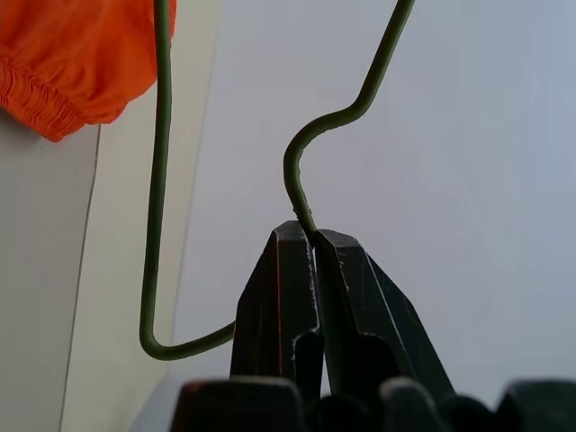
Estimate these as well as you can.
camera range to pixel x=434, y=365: 60 mm
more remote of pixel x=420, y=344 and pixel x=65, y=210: Pixel x=65, y=210
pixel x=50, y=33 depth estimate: 201 mm
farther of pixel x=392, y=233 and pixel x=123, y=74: Pixel x=392, y=233
